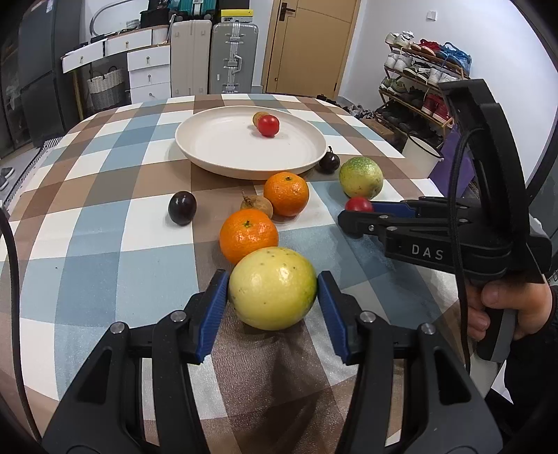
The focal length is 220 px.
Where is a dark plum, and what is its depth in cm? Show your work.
Pixel: (182, 207)
Edge pixels: (174, 223), (190, 192)
Size in pixels = sqrt((190 - 174)**2 + (223 - 192)**2) = 35 px
Actual size ~ 3.3 cm
Distance from the camera = focal length * actual size / size in pixels = 220 * 3.3 / 35 = 20.7 cm
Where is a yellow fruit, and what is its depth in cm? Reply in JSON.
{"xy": [274, 288], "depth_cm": 9.7}
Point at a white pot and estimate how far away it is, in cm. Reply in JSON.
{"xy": [420, 154], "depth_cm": 110.0}
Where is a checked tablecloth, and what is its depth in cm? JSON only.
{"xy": [105, 244], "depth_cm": 16.7}
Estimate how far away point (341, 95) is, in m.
2.455
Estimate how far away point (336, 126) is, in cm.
45.4
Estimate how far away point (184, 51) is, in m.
1.272
